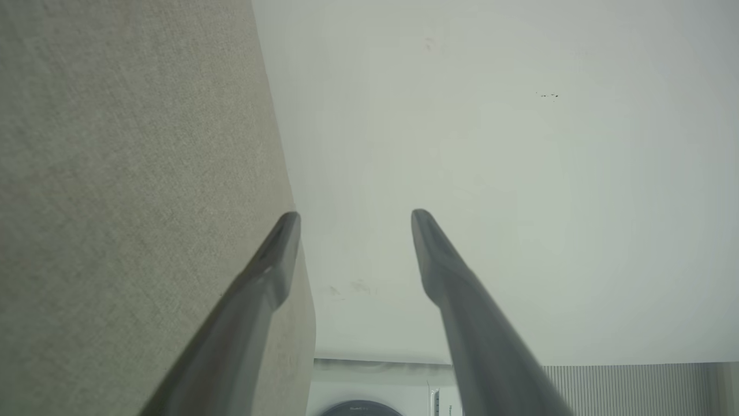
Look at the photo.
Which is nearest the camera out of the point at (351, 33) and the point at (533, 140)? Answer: The point at (351, 33).
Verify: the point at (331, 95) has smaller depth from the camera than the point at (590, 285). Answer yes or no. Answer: Yes.
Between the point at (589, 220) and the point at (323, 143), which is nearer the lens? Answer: The point at (323, 143).
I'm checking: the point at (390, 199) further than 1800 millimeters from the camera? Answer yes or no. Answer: No.
